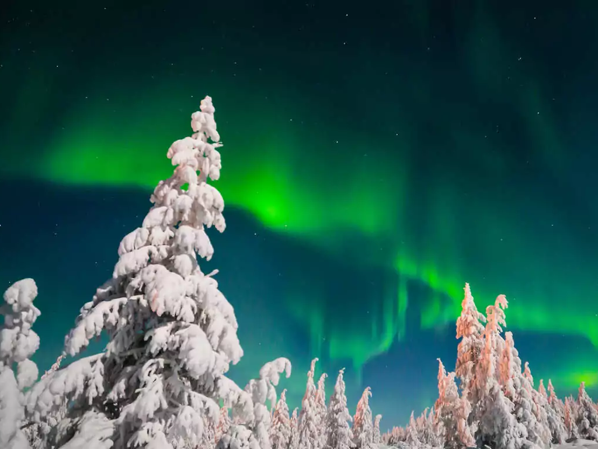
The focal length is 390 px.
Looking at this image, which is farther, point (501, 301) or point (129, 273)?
point (501, 301)

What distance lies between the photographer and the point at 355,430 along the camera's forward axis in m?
59.0

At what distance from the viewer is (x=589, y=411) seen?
6339 centimetres

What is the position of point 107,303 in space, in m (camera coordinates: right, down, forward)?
(-4.59, 1.91, 9.98)

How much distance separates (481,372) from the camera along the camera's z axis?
26.0 m

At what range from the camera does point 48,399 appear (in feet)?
29.9

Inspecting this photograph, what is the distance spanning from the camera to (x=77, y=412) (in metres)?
10.1

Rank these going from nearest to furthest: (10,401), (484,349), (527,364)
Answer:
(10,401) < (484,349) < (527,364)

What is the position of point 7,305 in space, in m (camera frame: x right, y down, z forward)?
(-6.54, 1.83, 9.54)

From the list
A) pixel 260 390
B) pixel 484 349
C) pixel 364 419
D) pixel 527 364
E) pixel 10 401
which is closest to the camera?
pixel 10 401

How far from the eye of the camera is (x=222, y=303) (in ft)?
33.8

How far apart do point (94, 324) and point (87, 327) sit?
15cm

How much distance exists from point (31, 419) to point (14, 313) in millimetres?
2441

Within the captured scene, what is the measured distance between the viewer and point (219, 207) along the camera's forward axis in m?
11.1

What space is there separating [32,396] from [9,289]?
2418 millimetres

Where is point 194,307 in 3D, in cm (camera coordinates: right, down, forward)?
(-259, 207, 1012)

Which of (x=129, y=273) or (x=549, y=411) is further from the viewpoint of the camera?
(x=549, y=411)

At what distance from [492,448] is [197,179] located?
2536 cm

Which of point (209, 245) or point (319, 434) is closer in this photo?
point (209, 245)

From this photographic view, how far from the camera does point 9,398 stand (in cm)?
887

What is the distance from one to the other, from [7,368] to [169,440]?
388 centimetres

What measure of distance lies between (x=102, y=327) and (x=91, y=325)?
0.40 meters

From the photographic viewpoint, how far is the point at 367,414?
196 feet
